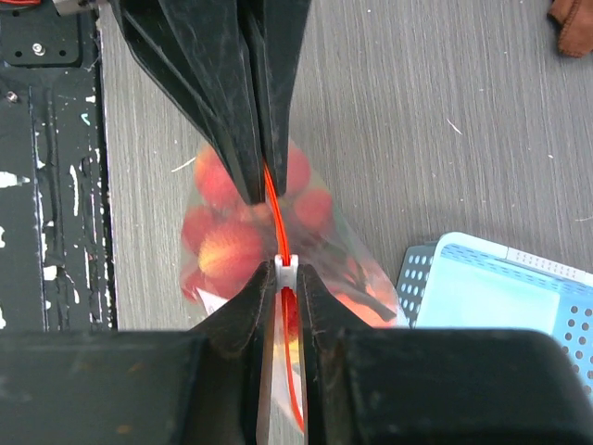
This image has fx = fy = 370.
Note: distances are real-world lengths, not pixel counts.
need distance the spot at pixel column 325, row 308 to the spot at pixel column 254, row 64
about 0.075 m
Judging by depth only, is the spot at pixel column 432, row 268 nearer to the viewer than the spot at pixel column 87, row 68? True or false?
true
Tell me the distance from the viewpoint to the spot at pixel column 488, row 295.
about 0.399 m
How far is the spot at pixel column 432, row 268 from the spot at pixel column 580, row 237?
about 0.242 m
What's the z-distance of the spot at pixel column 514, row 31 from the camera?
about 0.420 m
